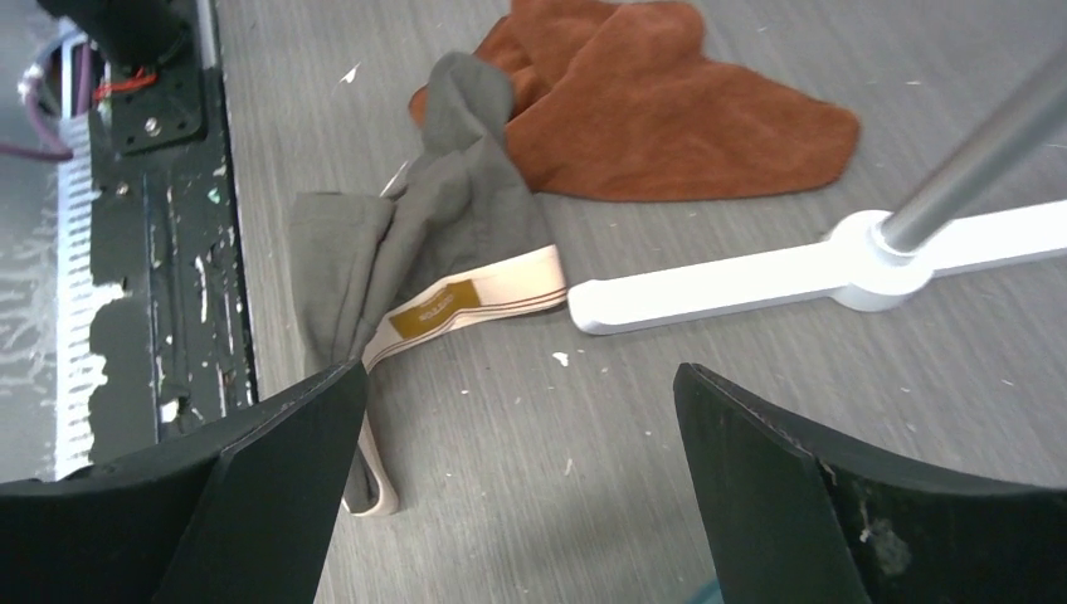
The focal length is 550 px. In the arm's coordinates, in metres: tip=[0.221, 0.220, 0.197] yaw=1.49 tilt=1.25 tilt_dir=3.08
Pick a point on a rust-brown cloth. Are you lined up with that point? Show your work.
Rust-brown cloth: at (646, 122)
Where the gripper would land, going straight down: (534, 455)
Error right in the picture ≈ 0.074 m
Error up in the picture ≈ 0.203 m
Picture right, in the arm's axes = (cos(yaw), sin(yaw)) = (cos(1.49), sin(1.49)) = (0.081, 0.997)
Picture up, in the arm's axes = (-sin(yaw), cos(yaw)) = (-0.997, 0.081)
Move = error right × picture right + error up × picture up = 0.074 × (0.081, 0.997) + 0.203 × (-0.997, 0.081) = (-0.196, 0.090) m
Target = tip + move = (0.221, 0.220) + (-0.196, 0.090) = (0.025, 0.310) m
Length of the move = √((-0.196)² + 0.090²) = 0.216 m
Lined up (within 0.02 m)? 0.216 ≥ 0.02, so no
